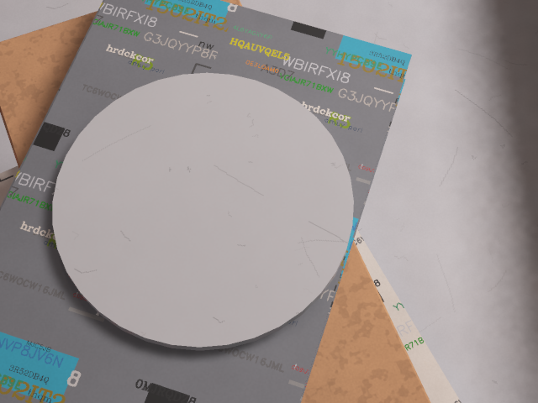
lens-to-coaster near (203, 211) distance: 0.324 meters
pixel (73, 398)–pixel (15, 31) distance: 0.269 meters
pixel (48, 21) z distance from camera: 0.515 meters
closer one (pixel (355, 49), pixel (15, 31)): Pixel (355, 49)
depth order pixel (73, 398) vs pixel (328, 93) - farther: Pixel (328, 93)
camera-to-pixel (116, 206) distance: 0.325 meters
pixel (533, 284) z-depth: 0.455 meters
